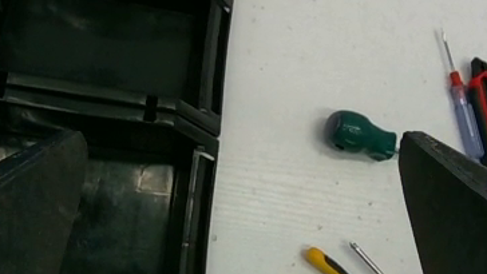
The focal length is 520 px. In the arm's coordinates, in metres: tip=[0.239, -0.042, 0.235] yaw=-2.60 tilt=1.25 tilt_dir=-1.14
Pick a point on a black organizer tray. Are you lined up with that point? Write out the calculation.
Black organizer tray: pixel (138, 243)
Spot straight below the gripper: (153, 220)
Error right in the image ≈ -0.010 m
Error up in the image ≈ -0.016 m
Image right, in the arm's axes = (cos(yaw), sin(yaw)) = (cos(-2.60), sin(-2.60)) = (-0.857, -0.516)
Image up, in the arm's axes = (-sin(yaw), cos(yaw)) = (0.516, -0.857)
Move = error right × image right + error up × image up = -0.010 × (-0.857, -0.516) + (-0.016) × (0.516, -0.857) = (0.000, 0.019) m
New position = tip + move = (0.239, -0.042) + (0.000, 0.019) = (0.239, -0.023) m
Distance to move = √(0.000² + 0.019²) = 0.019 m
Lined up (within 0.02 m)? 0.019 < 0.02, so yes
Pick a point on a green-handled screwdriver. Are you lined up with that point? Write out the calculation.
Green-handled screwdriver: pixel (348, 131)
Spot straight below the gripper: (153, 220)
Error right in the image ≈ 0.145 m
Error up in the image ≈ 0.069 m
Image right, in the arm's axes = (cos(yaw), sin(yaw)) = (cos(-2.60), sin(-2.60)) = (-0.857, -0.516)
Image up, in the arm's axes = (-sin(yaw), cos(yaw)) = (0.516, -0.857)
Move = error right × image right + error up × image up = 0.145 × (-0.857, -0.516) + 0.069 × (0.516, -0.857) = (-0.089, -0.134) m
New position = tip + move = (0.239, -0.042) + (-0.089, -0.134) = (0.150, -0.176) m
Distance to move = √((-0.089)² + (-0.134)²) = 0.161 m
Lined up (within 0.02 m)? 0.161 ≥ 0.02, so no
